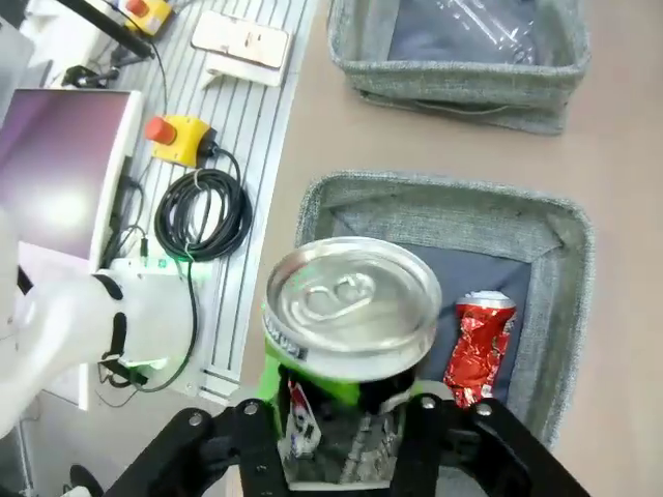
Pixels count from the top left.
Q: Do you think pixel (26, 263) or pixel (413, 58) is closer to the camera? Reply in plain English.
A: pixel (413, 58)
Q: does pixel (132, 289) sit closer to the lens than pixel (163, 149) does
True or false?
A: True
Q: What's the distance from my viewpoint to pixel (607, 235) (inches)? Reply in plain English.
A: The camera is 11.1 inches from pixel (607, 235).
